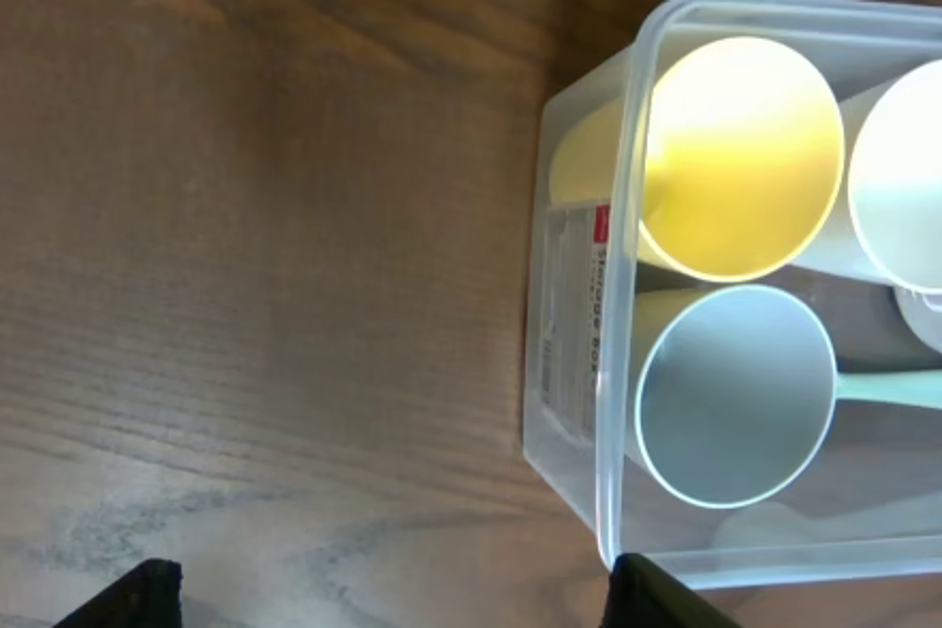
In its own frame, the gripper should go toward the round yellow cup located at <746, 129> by 133 mm right and 33 mm up.
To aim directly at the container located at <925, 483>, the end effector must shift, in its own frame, down.
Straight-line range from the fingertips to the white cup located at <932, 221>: 261 mm.
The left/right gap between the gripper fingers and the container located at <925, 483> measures 284 mm right.
